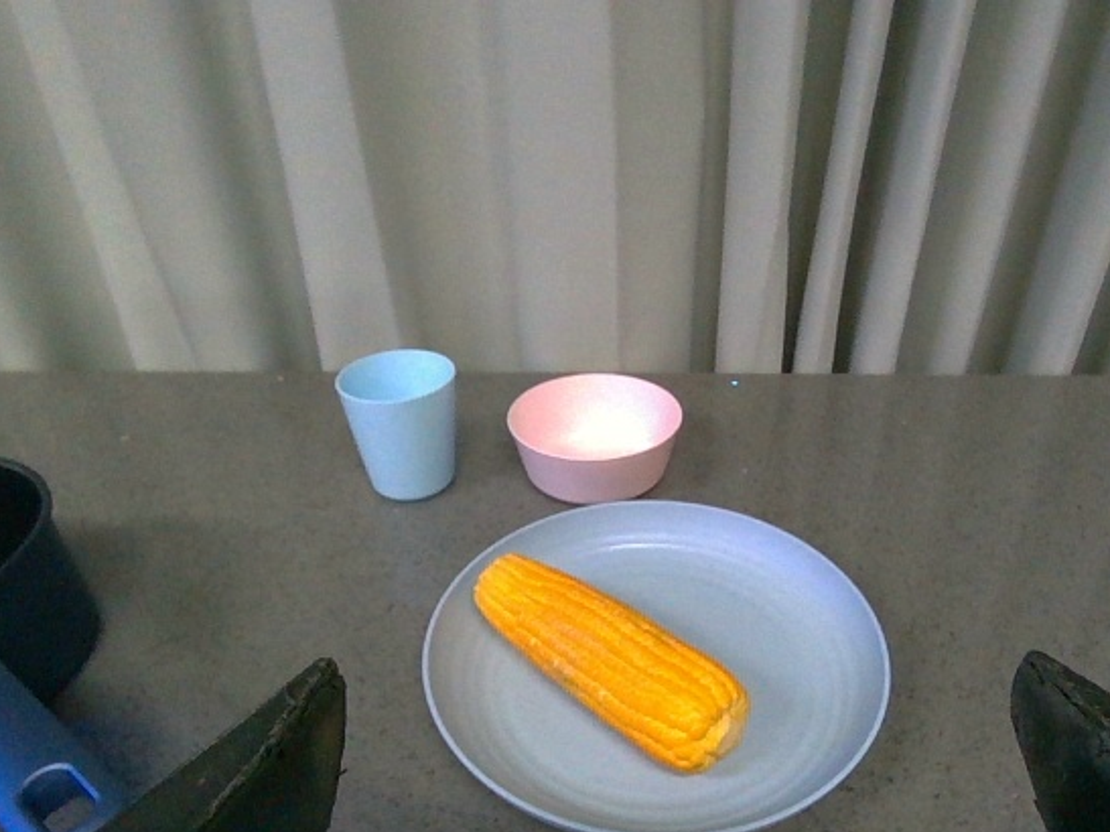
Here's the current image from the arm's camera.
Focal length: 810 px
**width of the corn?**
48 millimeters

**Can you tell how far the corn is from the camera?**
350 millimeters

